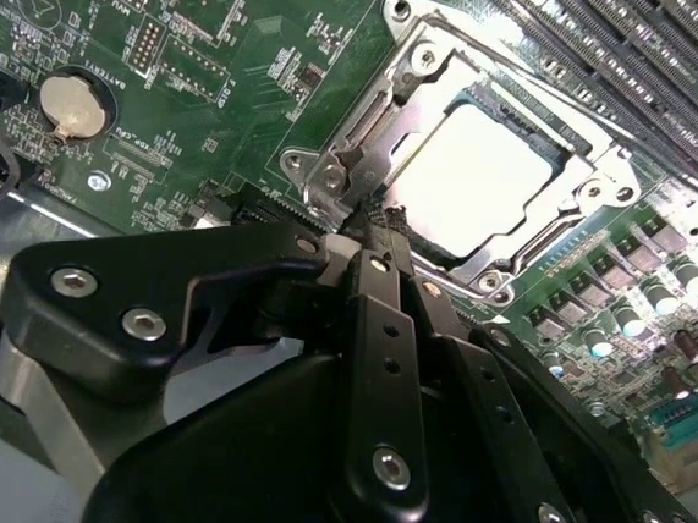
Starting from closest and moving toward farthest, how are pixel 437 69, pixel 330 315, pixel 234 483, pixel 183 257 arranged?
pixel 234 483 → pixel 183 257 → pixel 330 315 → pixel 437 69

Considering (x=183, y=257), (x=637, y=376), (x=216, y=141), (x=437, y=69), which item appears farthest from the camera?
(x=637, y=376)

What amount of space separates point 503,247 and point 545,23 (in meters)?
0.070

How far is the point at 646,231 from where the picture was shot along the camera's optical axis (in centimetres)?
16.6

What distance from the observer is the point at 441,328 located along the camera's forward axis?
109 millimetres

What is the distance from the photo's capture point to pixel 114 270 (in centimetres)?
7.6

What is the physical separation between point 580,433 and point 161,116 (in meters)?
0.143

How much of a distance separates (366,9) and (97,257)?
0.099 metres

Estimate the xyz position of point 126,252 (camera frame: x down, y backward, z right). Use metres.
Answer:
(-0.002, -0.081, -0.038)

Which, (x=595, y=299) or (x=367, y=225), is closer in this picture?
(x=367, y=225)

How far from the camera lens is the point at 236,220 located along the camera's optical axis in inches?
6.15

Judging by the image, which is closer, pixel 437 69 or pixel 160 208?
pixel 437 69

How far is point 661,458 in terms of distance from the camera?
218 mm

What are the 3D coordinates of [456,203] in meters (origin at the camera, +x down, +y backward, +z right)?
(-0.019, -0.157, 0.035)

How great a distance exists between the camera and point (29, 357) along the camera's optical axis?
0.225 ft

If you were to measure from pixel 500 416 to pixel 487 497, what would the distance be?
17 mm

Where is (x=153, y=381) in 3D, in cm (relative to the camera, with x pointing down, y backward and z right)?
(1.7, -6.9, -2.8)

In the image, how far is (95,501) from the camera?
0.052 metres

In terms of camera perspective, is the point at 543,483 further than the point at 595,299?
No

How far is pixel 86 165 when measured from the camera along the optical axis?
0.164m

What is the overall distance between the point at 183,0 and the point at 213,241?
0.081m

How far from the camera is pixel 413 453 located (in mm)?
67

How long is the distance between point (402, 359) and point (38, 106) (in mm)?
145
